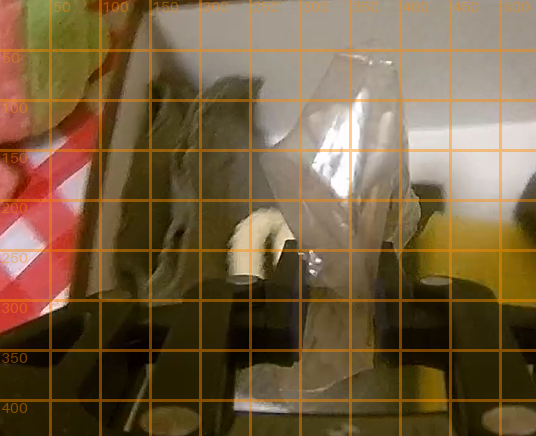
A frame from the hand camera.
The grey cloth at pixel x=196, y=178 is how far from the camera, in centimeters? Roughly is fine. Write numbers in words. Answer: Twenty-six centimetres.
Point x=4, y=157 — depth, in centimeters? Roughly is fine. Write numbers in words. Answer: Thirty-five centimetres.
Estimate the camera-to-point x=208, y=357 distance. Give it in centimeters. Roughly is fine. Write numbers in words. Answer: Eight centimetres.
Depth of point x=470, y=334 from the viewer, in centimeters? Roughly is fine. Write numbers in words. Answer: Eight centimetres.
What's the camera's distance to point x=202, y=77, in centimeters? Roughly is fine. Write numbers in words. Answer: Thirty centimetres.
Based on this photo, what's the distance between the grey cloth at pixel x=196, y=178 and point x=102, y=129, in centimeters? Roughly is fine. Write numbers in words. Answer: Five centimetres.
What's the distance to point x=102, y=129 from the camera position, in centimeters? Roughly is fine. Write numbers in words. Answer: Twenty-two centimetres.
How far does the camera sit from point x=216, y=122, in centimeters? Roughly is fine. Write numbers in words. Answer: Twenty-nine centimetres.
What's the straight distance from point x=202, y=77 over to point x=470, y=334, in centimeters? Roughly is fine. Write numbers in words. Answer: Twenty-four centimetres.
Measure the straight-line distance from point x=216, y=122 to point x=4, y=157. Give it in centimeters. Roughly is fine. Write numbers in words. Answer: Sixteen centimetres.
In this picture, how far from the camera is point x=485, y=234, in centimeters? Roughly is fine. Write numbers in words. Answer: Twenty-five centimetres.
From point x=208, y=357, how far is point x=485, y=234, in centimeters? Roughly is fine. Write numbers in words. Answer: Twenty centimetres.
